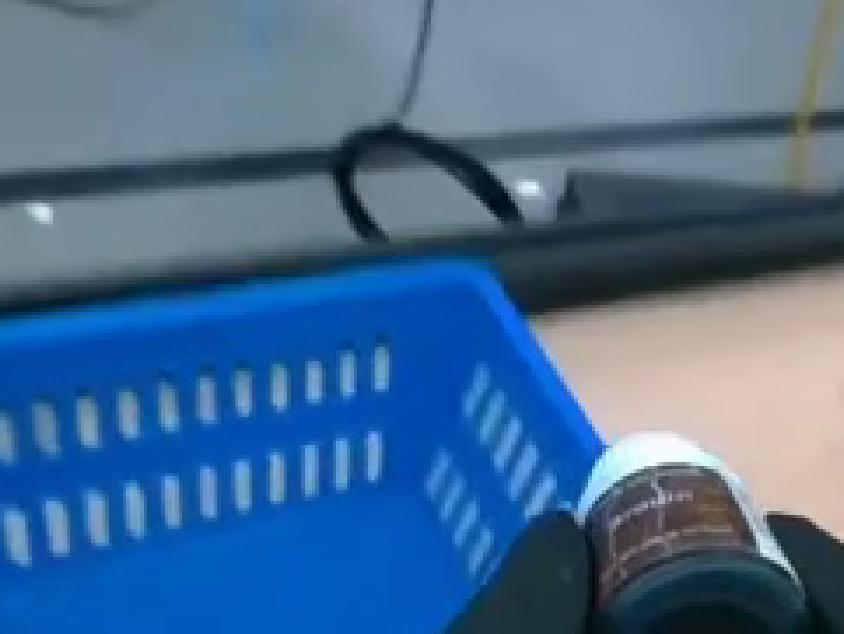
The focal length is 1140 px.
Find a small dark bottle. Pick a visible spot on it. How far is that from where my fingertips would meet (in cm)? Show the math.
Where the fingertips would meet: pixel (671, 558), depth ≈ 11.0 cm
Small dark bottle: pixel (702, 593), depth ≈ 8.0 cm
Forward = object depth - fingertip depth = 8.0 - 11.0 = -3.0 cm
Right of the fingertips ≈ 0.0 cm
Down from the fingertips ≈ -0.2 cm
Straight-line distance = √(forward² + right² + down²) = √((-3.0)² + 0.0² + (-0.2)²) = 3.0 cm
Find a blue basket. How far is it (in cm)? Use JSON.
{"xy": [201, 492], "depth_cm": 22.3}
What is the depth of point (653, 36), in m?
2.279
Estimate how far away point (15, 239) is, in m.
1.450
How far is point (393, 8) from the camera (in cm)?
210.9
